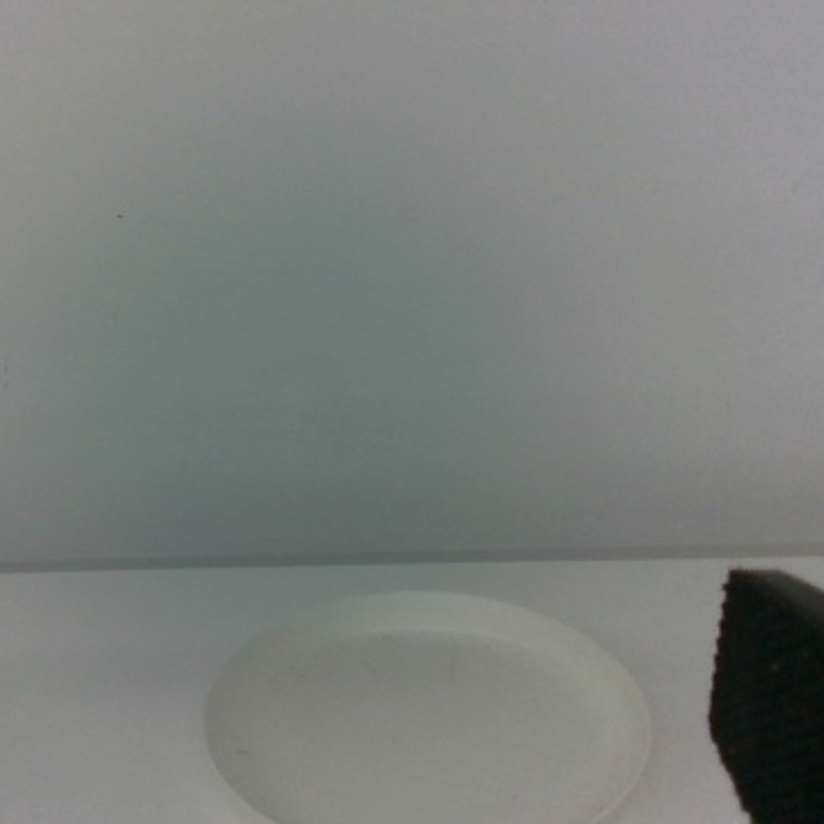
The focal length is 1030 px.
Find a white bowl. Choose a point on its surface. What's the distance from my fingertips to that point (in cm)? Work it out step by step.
Where the fingertips would meet: pixel (330, 696), depth ~ 11.9 cm
White bowl: pixel (431, 710), depth ~ 47.9 cm
Ahead = object depth - fingertip depth = 47.9 - 11.9 = 36.0 cm
Right of the fingertips ~ 6.9 cm
Down from the fingertips ~ 10.4 cm
Straight-line distance = sqrt(ahead**2 + right**2 + down**2) = sqrt(36.0**2 + 6.9**2 + 10.4**2) = 38.1 cm
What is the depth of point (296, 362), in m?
0.632
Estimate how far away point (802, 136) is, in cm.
57.5
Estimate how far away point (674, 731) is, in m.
0.455
